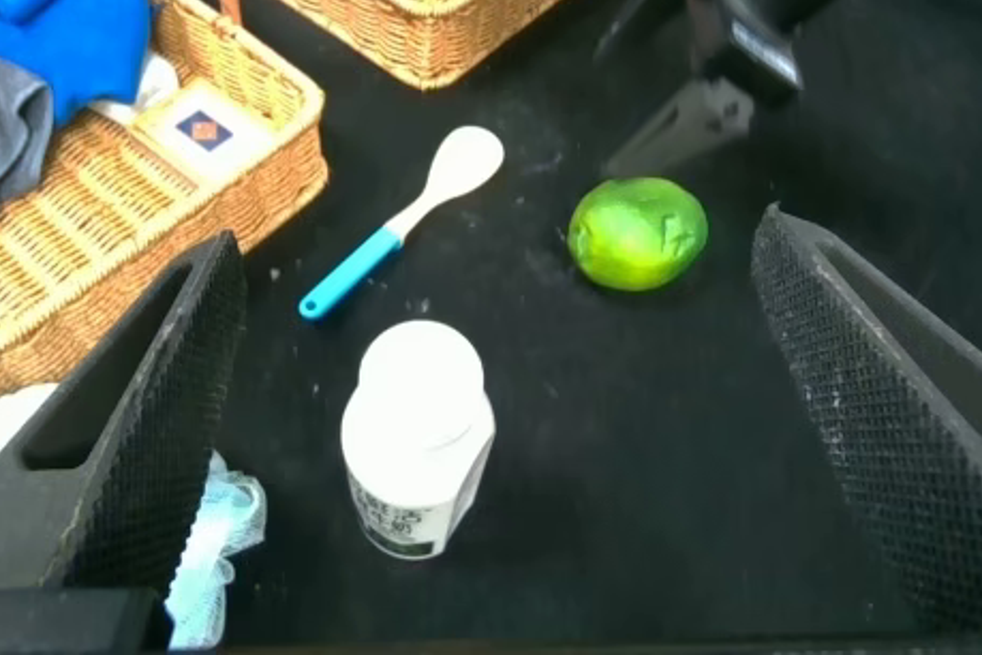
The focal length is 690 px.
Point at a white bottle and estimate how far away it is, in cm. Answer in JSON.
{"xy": [420, 416], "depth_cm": 21.7}
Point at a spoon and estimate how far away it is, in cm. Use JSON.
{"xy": [467, 161], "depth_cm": 46.0}
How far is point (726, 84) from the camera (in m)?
0.31
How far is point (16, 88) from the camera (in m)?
0.41
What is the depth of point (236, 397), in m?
0.37
